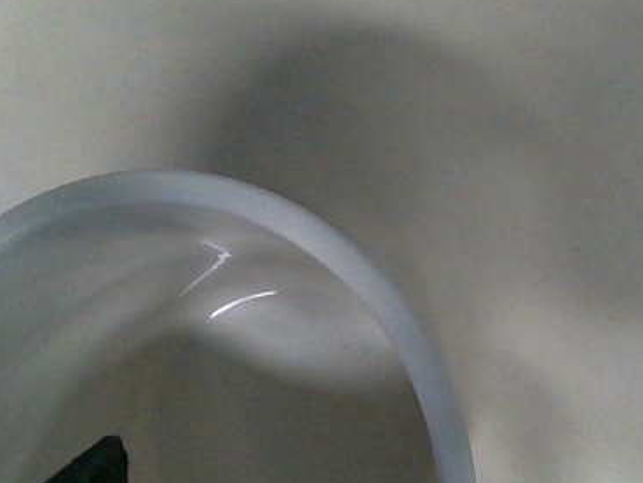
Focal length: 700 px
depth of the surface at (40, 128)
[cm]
20.8cm

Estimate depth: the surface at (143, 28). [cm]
20.7cm

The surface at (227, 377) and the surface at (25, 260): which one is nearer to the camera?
The surface at (25, 260)

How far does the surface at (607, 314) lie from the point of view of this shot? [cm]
16.3cm

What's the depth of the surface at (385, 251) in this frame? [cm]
17.8cm

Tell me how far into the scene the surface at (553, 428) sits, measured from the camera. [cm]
16.1cm

